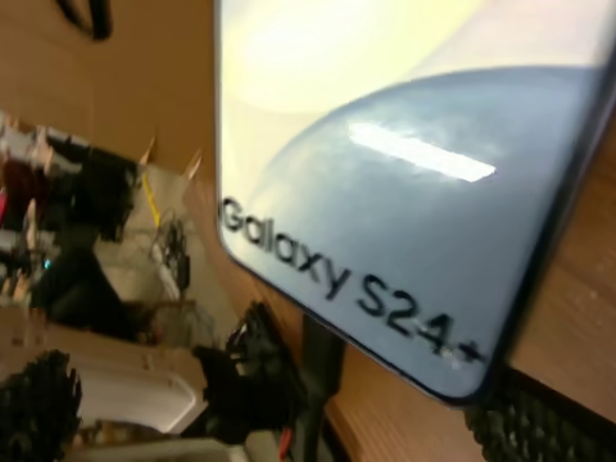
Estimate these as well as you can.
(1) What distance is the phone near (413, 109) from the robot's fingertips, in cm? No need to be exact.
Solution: Distance from the claw tips to the phone is estimated at 7cm.
